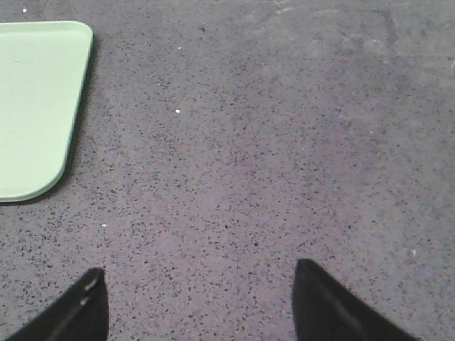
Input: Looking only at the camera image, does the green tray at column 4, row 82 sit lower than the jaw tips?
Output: No.
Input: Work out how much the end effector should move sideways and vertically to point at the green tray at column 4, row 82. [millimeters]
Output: Just 206 mm to the left and 10 mm up.
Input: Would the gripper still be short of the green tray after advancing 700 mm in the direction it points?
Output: No.
